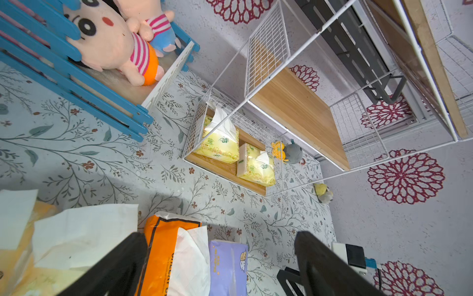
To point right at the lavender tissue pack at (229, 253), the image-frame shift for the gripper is down.
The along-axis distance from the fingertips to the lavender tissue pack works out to 14 centimetres.
